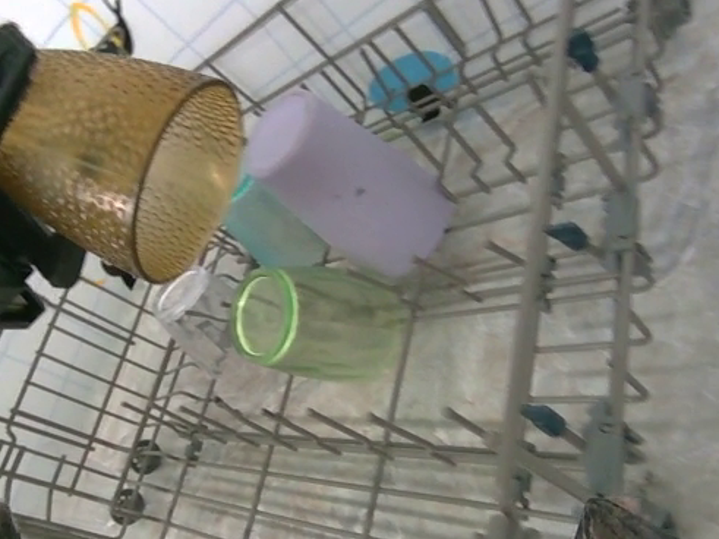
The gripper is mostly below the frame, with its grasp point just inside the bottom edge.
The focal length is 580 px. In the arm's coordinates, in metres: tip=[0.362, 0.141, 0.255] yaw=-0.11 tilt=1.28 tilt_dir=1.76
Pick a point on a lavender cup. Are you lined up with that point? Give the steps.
Lavender cup: pixel (352, 176)
Where the gripper would land if lowered vertically: below the picture
Offset right in the picture ≈ -0.054 m
Offset up in the picture ≈ 0.257 m
Picture right, in the arm's axes = (cos(yaw), sin(yaw)) = (cos(-0.11), sin(-0.11)) = (0.994, -0.110)
Picture up, in the arm's axes = (-sin(yaw), cos(yaw)) = (0.110, 0.994)
Move = offset right × picture right + offset up × picture up = -0.054 × (0.994, -0.110) + 0.257 × (0.110, 0.994) = (-0.025, 0.261) m
New position = tip + move = (0.362, 0.141) + (-0.025, 0.261) = (0.337, 0.402) m
Distance to move = √((-0.025)² + 0.261²) = 0.262 m
Lined up (within 0.02 m)? 0.262 ≥ 0.02, so no
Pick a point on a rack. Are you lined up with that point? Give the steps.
Rack: pixel (513, 410)
Where the gripper would land if lowered vertically: below the picture
Offset right in the picture ≈ 0.009 m
Offset up in the picture ≈ 0.056 m
Picture right, in the arm's axes = (cos(yaw), sin(yaw)) = (cos(-0.11), sin(-0.11)) = (0.994, -0.110)
Picture up, in the arm's axes = (-sin(yaw), cos(yaw)) = (0.110, 0.994)
Move = offset right × picture right + offset up × picture up = 0.009 × (0.994, -0.110) + 0.056 × (0.110, 0.994) = (0.015, 0.055) m
New position = tip + move = (0.362, 0.141) + (0.015, 0.055) = (0.377, 0.196) m
Distance to move = √(0.015² + 0.055²) = 0.057 m
Lined up (within 0.02 m)? 0.057 ≥ 0.02, so no
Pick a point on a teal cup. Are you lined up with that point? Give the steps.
Teal cup: pixel (271, 227)
Where the gripper would land if lowered vertically: below the picture
Offset right in the picture ≈ -0.152 m
Offset up in the picture ≈ 0.311 m
Picture right, in the arm's axes = (cos(yaw), sin(yaw)) = (cos(-0.11), sin(-0.11)) = (0.994, -0.110)
Picture up, in the arm's axes = (-sin(yaw), cos(yaw)) = (0.110, 0.994)
Move = offset right × picture right + offset up × picture up = -0.152 × (0.994, -0.110) + 0.311 × (0.110, 0.994) = (-0.117, 0.326) m
New position = tip + move = (0.362, 0.141) + (-0.117, 0.326) = (0.245, 0.467) m
Distance to move = √((-0.117)² + 0.326²) = 0.346 m
Lined up (within 0.02 m)? 0.346 ≥ 0.02, so no
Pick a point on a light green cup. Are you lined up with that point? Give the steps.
Light green cup: pixel (322, 322)
Where the gripper would land if lowered vertically: below the picture
Offset right in the picture ≈ -0.116 m
Offset up in the picture ≈ 0.201 m
Picture right, in the arm's axes = (cos(yaw), sin(yaw)) = (cos(-0.11), sin(-0.11)) = (0.994, -0.110)
Picture up, in the arm's axes = (-sin(yaw), cos(yaw)) = (0.110, 0.994)
Move = offset right × picture right + offset up × picture up = -0.116 × (0.994, -0.110) + 0.201 × (0.110, 0.994) = (-0.093, 0.213) m
New position = tip + move = (0.362, 0.141) + (-0.093, 0.213) = (0.269, 0.354) m
Distance to move = √((-0.093)² + 0.213²) = 0.232 m
Lined up (within 0.02 m)? 0.232 ≥ 0.02, so no
